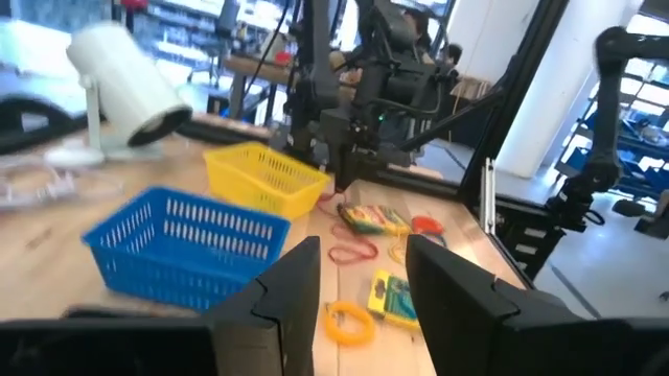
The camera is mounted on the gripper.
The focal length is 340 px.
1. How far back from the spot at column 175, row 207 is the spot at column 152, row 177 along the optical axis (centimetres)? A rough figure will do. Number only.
12
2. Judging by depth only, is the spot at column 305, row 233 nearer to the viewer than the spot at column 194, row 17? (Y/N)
Y
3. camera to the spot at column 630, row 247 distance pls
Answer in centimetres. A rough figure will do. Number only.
305
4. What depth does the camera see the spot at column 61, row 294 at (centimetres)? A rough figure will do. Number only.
28
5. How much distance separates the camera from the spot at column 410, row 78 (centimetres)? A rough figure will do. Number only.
46
